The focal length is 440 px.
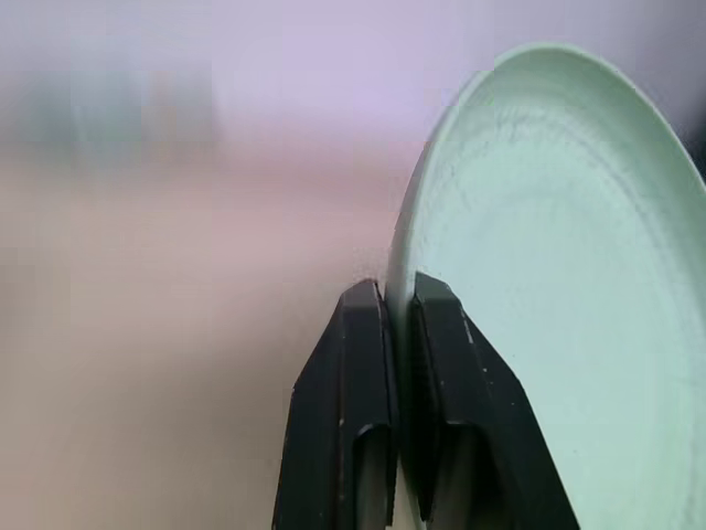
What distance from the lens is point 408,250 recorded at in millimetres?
85

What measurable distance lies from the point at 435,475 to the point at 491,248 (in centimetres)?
8.5

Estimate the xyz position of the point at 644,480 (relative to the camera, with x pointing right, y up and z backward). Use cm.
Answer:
(10.3, -7.6, -15.0)

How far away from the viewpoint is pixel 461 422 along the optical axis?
6.0cm

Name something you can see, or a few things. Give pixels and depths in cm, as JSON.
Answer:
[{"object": "green plate", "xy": [552, 277], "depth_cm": 14.9}]

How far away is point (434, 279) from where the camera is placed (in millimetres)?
84

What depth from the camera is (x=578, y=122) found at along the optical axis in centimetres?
16.5

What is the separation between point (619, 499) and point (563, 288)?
7.2cm

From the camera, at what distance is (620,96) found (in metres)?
0.17

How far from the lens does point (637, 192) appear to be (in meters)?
0.18

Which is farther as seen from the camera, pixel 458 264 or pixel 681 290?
pixel 681 290

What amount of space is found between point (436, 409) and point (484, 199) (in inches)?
3.56

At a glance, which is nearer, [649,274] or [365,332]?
[365,332]

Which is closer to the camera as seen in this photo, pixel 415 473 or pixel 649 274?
pixel 415 473

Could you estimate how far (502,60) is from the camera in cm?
13.2

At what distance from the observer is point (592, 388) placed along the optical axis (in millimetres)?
150

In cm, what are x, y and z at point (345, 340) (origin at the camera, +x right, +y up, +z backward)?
(-0.1, -1.2, -7.1)

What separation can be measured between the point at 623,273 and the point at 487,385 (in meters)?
0.14
